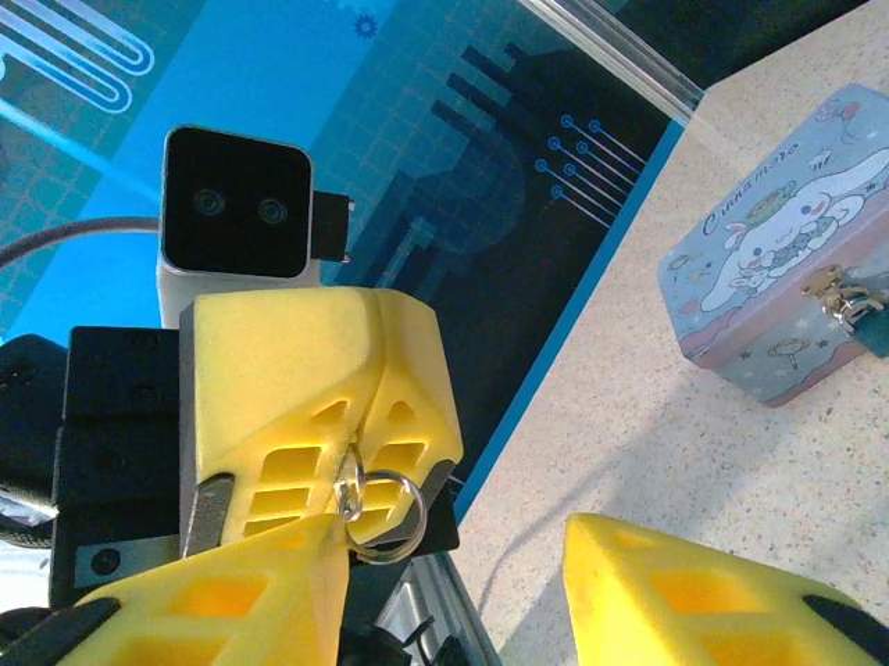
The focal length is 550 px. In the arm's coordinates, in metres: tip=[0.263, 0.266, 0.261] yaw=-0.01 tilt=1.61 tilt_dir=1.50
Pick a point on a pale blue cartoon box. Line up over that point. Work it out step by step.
Pale blue cartoon box: pixel (778, 285)
Spot straight below the gripper: (454, 540)
Offset right in the image ≈ 0.089 m
Offset up in the image ≈ 0.229 m
Image right, in the arm's axes = (cos(yaw), sin(yaw)) = (cos(-0.01), sin(-0.01)) = (1.000, -0.010)
Image up, in the arm's axes = (-sin(yaw), cos(yaw)) = (0.010, 1.000)
Move = offset right × image right + offset up × image up = 0.089 × (1.000, -0.010) + 0.229 × (0.010, 1.000) = (0.091, 0.228) m
Target = tip + move = (0.263, 0.266) + (0.091, 0.228) = (0.354, 0.494) m
Distance to move = √(0.091² + 0.228²) = 0.245 m
Lined up before the move (within 0.02 m)? 0.245 ≥ 0.02, so no
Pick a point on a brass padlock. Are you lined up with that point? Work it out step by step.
Brass padlock: pixel (835, 289)
Spot straight below the gripper: (454, 540)
Offset right in the image ≈ 0.103 m
Offset up in the image ≈ 0.218 m
Image right, in the arm's axes = (cos(yaw), sin(yaw)) = (cos(-0.01), sin(-0.01)) = (1.000, -0.010)
Image up, in the arm's axes = (-sin(yaw), cos(yaw)) = (0.010, 1.000)
Move = offset right × image right + offset up × image up = 0.103 × (1.000, -0.010) + 0.218 × (0.010, 1.000) = (0.105, 0.217) m
Target = tip + move = (0.263, 0.266) + (0.105, 0.217) = (0.368, 0.483) m
Distance to move = √(0.105² + 0.217²) = 0.241 m
Lined up (within 0.02 m)? 0.241 ≥ 0.02, so no
